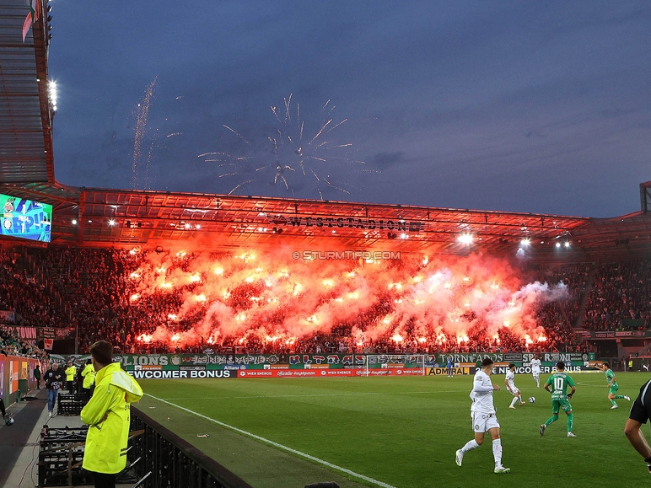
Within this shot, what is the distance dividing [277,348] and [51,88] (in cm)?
3951

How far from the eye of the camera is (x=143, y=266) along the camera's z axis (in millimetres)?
65072

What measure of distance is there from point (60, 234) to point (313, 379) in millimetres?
28737

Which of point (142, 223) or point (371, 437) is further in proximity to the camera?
point (142, 223)

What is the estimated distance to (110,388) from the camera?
21.6ft

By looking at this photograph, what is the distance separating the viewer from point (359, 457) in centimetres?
1332

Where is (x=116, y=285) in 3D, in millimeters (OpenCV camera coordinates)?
(-19131, 3803, 62602)

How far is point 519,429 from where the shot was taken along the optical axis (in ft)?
57.6

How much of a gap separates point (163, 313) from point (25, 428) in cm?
4254

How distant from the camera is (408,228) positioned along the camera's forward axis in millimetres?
59168

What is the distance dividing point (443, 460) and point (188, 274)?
55130 millimetres

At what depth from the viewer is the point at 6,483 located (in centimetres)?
1116

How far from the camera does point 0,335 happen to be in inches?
1460

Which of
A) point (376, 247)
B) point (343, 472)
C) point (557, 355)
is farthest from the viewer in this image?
point (376, 247)

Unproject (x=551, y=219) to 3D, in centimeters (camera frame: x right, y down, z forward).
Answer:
(1997, -216, 5924)

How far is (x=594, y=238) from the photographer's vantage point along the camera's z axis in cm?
6686

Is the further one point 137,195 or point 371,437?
point 137,195

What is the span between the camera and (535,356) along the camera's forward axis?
59.3 m

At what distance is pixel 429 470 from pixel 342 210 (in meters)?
45.7

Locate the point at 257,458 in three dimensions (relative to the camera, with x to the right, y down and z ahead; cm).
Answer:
(-135, 427, 1344)

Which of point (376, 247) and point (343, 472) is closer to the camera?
point (343, 472)

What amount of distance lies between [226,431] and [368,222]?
40023mm

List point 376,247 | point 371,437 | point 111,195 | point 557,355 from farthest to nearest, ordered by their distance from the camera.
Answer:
point 376,247 → point 557,355 → point 111,195 → point 371,437
